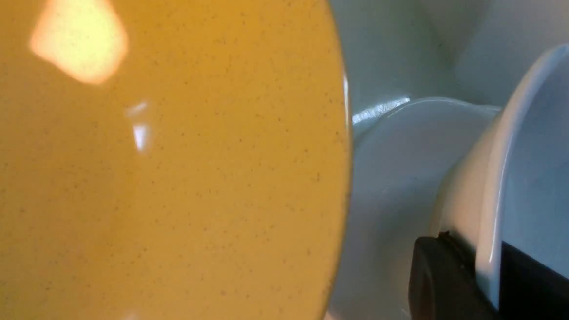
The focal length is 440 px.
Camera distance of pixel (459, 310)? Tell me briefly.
Looking through the camera, pixel (459, 310) is about 3.4 in away.

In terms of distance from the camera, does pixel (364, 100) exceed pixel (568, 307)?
yes

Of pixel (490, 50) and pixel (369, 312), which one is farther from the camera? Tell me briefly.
Between pixel (369, 312) and pixel (490, 50), the object deeper in the scene is pixel (490, 50).

